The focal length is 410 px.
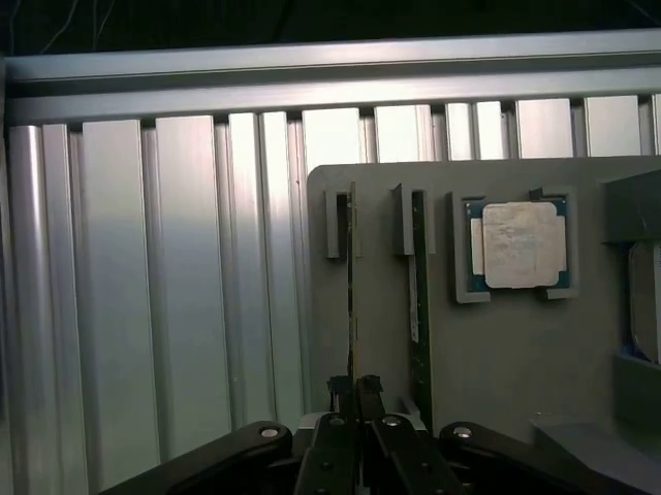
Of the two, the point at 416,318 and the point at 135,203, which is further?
the point at 135,203

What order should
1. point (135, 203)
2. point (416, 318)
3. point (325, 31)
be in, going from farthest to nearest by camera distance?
point (325, 31)
point (135, 203)
point (416, 318)

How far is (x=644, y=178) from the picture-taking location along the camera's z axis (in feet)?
0.630

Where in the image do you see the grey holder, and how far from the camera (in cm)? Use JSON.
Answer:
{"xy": [496, 360], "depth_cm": 21.6}

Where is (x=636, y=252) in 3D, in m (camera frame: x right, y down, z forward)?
(0.157, 0.000, 0.206)

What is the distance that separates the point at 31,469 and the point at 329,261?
0.644 feet

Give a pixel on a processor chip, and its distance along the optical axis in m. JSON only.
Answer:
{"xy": [515, 242], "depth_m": 0.203}

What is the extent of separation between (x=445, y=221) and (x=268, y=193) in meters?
0.096

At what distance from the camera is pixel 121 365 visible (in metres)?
0.218

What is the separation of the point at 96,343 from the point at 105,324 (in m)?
0.012

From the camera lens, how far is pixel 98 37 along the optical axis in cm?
106.2

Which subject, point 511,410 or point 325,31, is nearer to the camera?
point 511,410

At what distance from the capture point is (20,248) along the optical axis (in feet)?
0.717

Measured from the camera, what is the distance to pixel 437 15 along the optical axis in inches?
41.83

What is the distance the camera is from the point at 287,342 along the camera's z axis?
221 millimetres

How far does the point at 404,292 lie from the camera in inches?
8.45

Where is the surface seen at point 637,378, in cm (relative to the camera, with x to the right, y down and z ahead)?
(15.5, 6.4, 20.2)

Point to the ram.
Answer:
(352, 289)

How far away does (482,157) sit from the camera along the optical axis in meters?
0.225

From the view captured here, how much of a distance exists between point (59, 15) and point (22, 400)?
123.7cm
